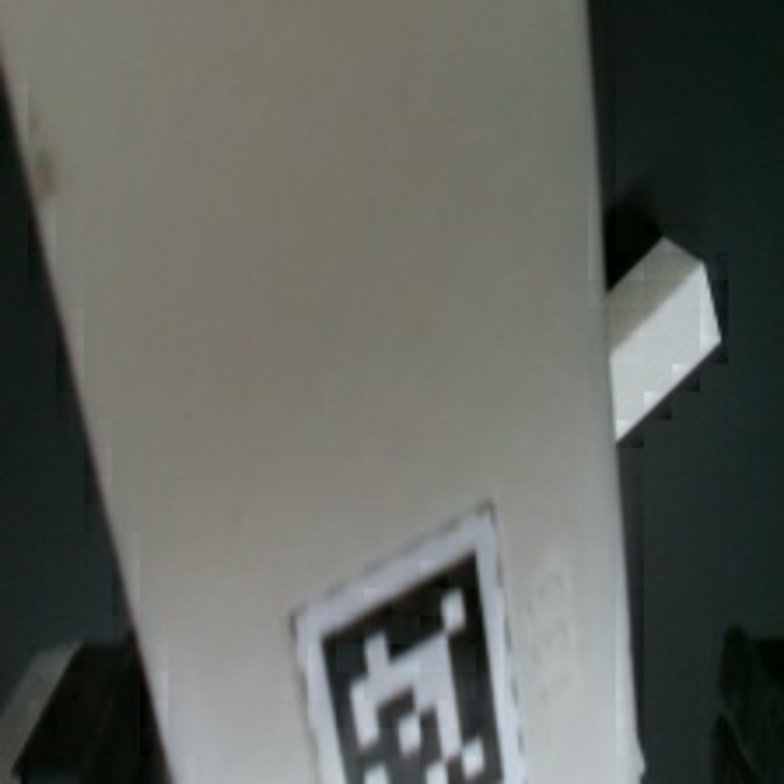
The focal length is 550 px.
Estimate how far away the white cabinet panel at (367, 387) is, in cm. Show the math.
Real size: about 5.9 cm
Opposite edges: (81, 408), (608, 371)
Size in the image = sqrt((608 - 81)^2 + (408 - 371)^2) = 528 px
Distance = focal length * real size / size in the image = 550 * 5.9 / 528 = 6.1 cm
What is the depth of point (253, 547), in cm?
6.2
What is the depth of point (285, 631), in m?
0.064
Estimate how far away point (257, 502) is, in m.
0.061
